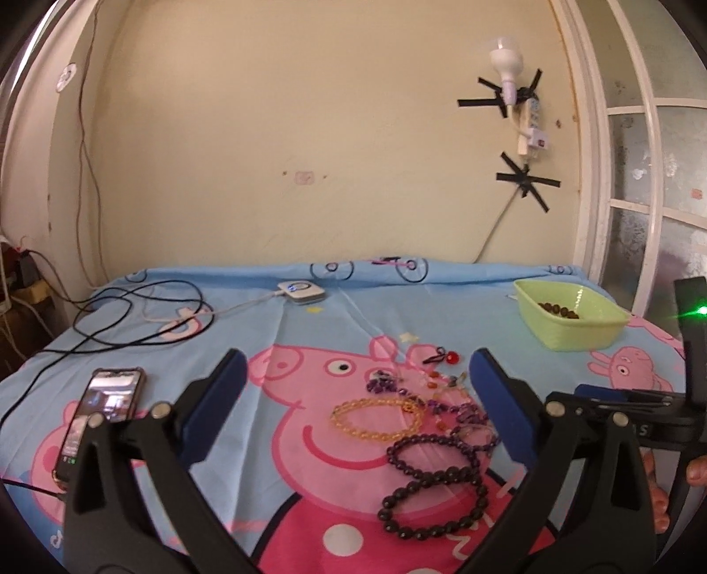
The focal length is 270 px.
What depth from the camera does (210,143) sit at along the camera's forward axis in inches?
16.91

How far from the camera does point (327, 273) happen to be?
0.497 m

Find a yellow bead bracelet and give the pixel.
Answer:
(377,418)

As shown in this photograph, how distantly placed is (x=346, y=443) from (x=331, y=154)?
0.466 m

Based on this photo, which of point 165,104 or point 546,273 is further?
point 546,273

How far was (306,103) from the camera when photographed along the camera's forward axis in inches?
17.12

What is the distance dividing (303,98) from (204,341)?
0.453m

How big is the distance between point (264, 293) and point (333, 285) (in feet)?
0.420

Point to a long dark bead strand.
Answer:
(429,481)

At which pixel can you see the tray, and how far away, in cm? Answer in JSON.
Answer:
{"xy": [571, 335], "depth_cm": 25.8}

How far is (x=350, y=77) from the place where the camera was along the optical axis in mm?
427

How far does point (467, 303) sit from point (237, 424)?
1.309ft

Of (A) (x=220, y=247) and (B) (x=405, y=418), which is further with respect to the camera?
(A) (x=220, y=247)

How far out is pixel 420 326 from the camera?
361mm

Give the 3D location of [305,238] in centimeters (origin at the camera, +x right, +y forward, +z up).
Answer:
(-9.6, 51.3, 8.1)

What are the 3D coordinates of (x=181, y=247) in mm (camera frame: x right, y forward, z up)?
(-363, 479, 67)

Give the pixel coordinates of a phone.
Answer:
[102, 407]

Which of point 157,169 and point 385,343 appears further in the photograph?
point 157,169

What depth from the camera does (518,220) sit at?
55.9 centimetres

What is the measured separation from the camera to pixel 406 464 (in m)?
0.157

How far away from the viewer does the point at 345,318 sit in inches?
15.18

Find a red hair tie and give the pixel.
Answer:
(451,358)

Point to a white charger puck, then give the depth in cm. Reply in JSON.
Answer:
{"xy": [303, 292], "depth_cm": 44.4}
